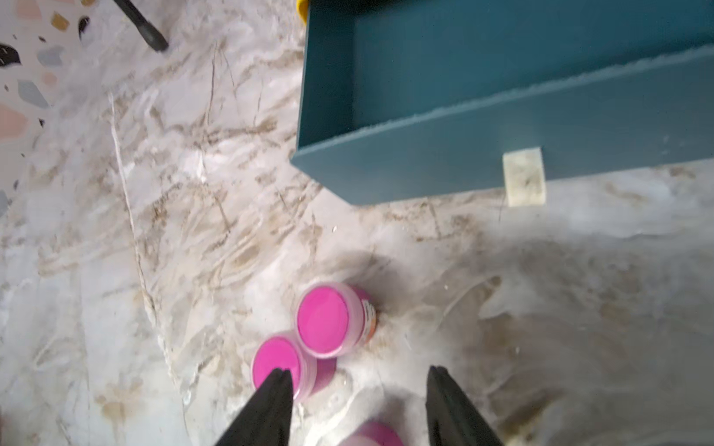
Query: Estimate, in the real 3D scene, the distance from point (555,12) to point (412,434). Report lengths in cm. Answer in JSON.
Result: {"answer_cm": 23}
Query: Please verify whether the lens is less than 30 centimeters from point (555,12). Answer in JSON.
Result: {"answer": true}
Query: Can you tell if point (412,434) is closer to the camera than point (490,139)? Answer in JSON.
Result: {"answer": false}
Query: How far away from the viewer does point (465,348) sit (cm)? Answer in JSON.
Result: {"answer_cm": 15}
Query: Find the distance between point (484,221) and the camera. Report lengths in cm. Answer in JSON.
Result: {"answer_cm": 16}
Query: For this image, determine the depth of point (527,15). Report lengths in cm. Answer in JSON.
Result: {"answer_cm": 17}
